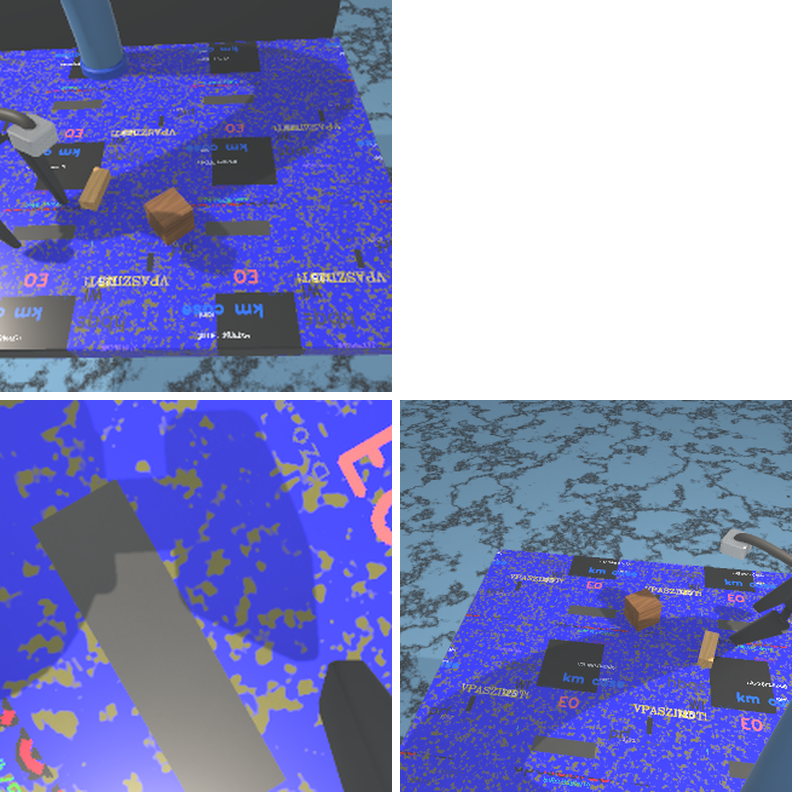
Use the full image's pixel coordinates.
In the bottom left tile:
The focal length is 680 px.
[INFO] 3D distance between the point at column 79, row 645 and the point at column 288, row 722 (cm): 5.6
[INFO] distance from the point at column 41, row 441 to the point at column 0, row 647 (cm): 5.0
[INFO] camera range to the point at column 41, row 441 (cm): 15.5
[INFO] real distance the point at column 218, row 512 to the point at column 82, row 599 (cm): 4.0
